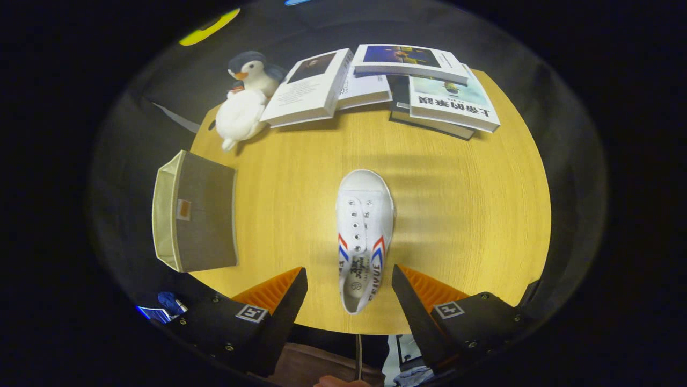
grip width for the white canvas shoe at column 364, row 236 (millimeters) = 73
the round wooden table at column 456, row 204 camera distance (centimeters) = 25.6
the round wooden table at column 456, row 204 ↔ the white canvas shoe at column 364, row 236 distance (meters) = 0.169
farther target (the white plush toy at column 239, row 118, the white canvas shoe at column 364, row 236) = white plush toy
